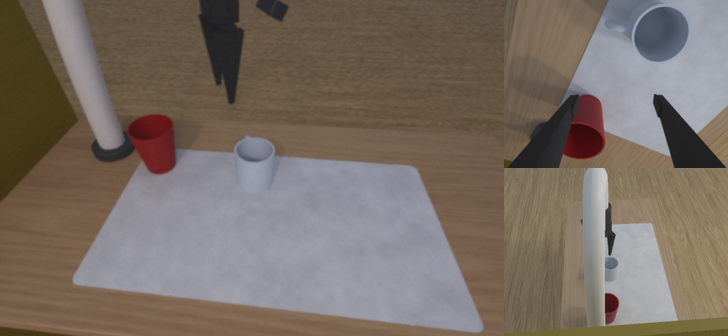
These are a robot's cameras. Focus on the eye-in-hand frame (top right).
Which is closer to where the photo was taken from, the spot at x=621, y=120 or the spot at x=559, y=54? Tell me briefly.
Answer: Pretty sure it's the spot at x=559, y=54.
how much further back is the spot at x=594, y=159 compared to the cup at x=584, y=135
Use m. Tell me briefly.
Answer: by 0.119 meters
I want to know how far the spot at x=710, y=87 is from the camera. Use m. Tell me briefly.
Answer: It's 0.330 meters away.
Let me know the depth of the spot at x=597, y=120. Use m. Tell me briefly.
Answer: Close to 0.270 meters.
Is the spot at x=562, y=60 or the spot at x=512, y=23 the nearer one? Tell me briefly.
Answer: The spot at x=562, y=60 is in front.
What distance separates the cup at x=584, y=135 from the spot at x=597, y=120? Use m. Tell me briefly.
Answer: Close to 0.073 meters.
